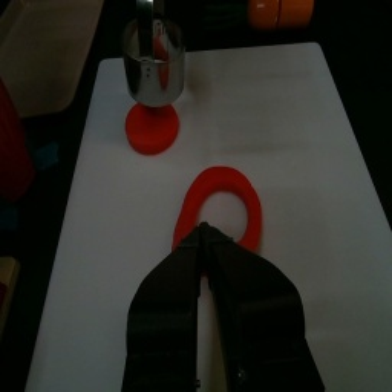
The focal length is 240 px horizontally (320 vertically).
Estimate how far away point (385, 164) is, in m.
0.21
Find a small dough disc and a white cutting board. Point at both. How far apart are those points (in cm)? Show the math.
Small dough disc: pixel (153, 129), depth ≈ 22.6 cm
White cutting board: pixel (314, 169), depth ≈ 21.0 cm
Gap across the image ≈ 14.7 cm
Depth gap = 22.6 - 21.0 = 1.6 cm
Straight-line distance = √(gap across the image² + depth gap²) = √(14.7² + 1.6²) = 14.8 cm
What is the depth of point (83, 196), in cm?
21.3
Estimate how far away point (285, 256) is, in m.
0.18
